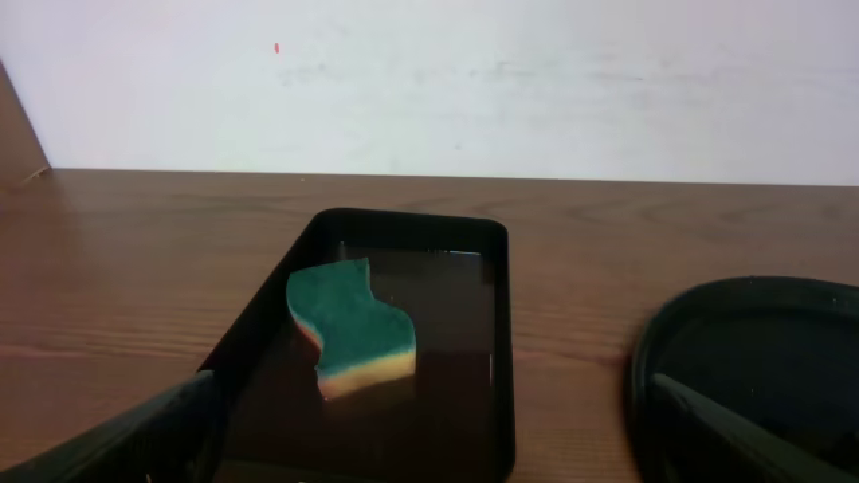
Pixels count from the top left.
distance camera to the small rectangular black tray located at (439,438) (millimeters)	265
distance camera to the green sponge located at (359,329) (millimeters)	306
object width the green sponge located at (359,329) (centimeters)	6.6
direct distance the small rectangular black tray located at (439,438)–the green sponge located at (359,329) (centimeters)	9.1
